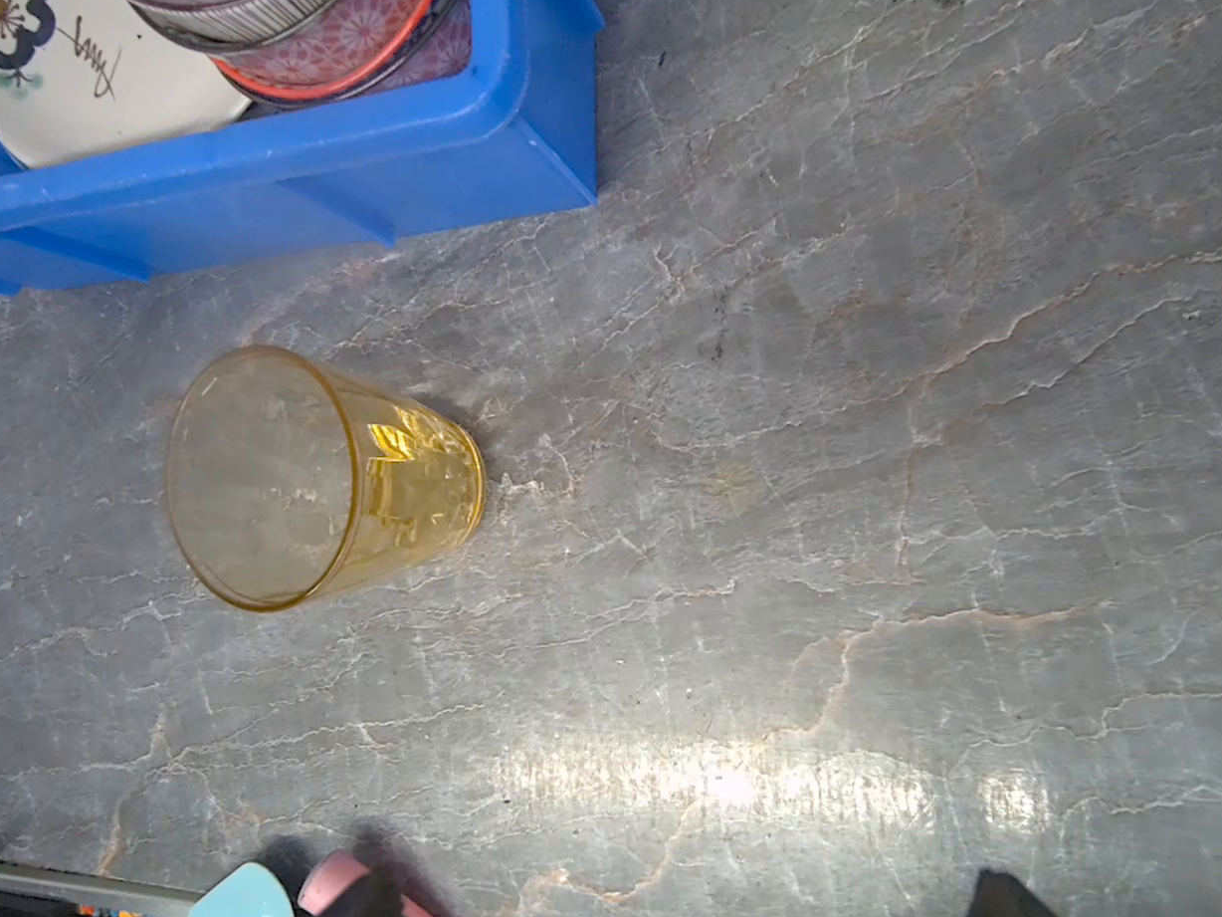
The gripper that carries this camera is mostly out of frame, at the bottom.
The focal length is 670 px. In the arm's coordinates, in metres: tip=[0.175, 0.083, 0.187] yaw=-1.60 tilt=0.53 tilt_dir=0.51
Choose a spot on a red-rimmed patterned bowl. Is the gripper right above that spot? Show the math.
Red-rimmed patterned bowl: pixel (336, 57)
Spot straight below the gripper: (805, 659)
Offset right in the image ≈ -0.128 m
Offset up in the image ≈ 0.181 m
Image right, in the arm's axes = (cos(yaw), sin(yaw)) = (cos(-1.60), sin(-1.60)) = (-0.029, -1.000)
Image up, in the arm's axes = (-sin(yaw), cos(yaw)) = (1.000, -0.029)
Move = offset right × image right + offset up × image up = -0.128 × (-0.029, -1.000) + 0.181 × (1.000, -0.029) = (0.185, 0.123) m
Goal = tip + move = (0.175, 0.083) + (0.185, 0.123) = (0.360, 0.206) m
Length of the move = √(0.185² + 0.123²) = 0.222 m
Lined up (within 0.02 m)? 0.222 ≥ 0.02, so no
